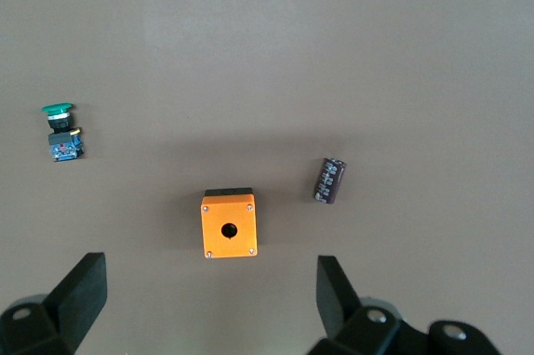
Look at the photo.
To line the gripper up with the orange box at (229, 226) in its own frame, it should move 0.1 centimetres right and 11.0 centimetres down.
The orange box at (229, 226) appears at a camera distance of 50.5 centimetres.
